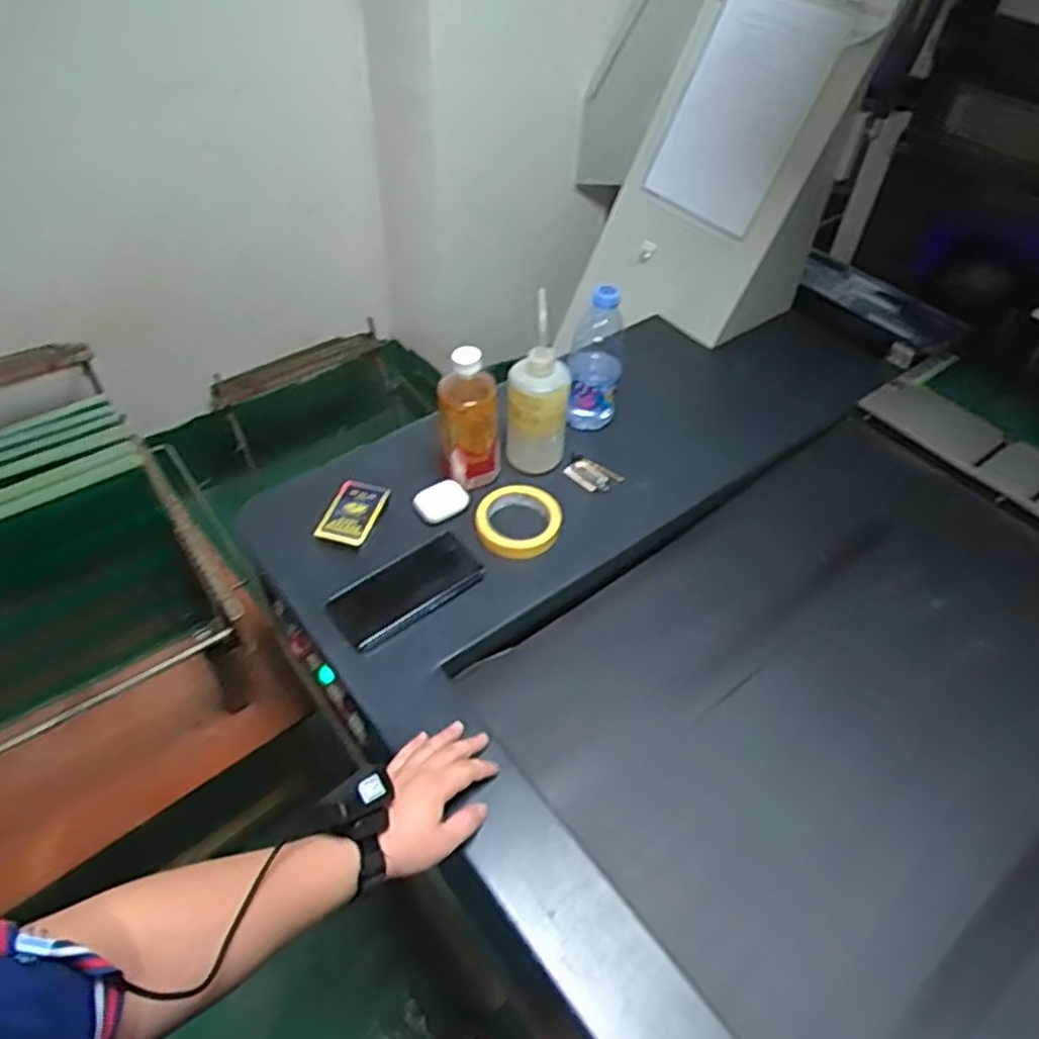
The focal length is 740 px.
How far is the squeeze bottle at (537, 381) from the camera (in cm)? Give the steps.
Edge pixels: (541, 287), (535, 474)
Real size across the view: about 22.6 cm
Size in the image = sqrt((541 - 535)^2 + (474 - 287)^2) = 187 px
Distance from the camera = focal length * real size / size in the image = 740 * 22.6 / 187 = 89.4 cm
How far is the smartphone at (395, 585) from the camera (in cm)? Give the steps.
Edge pixels: (338, 631), (469, 550)
Real size across the view: about 17.4 cm
Size in the image = sqrt((469 - 338)^2 + (631 - 550)^2) = 154 px
Distance from the camera = focal length * real size / size in the image = 740 * 17.4 / 154 = 83.6 cm
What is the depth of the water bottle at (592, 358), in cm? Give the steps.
Edge pixels: (595, 288), (594, 432)
Real size across the view: about 18.7 cm
Size in the image = sqrt((595 - 594)^2 + (432 - 288)^2) = 144 px
Distance from the camera = focal length * real size / size in the image = 740 * 18.7 / 144 = 96.1 cm
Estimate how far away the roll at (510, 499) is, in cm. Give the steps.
Edge pixels: (473, 522), (563, 522)
Real size across the view: about 10.9 cm
Size in the image = 563 - 473 = 90 px
Distance from the camera = focal length * real size / size in the image = 740 * 10.9 / 90 = 89.6 cm
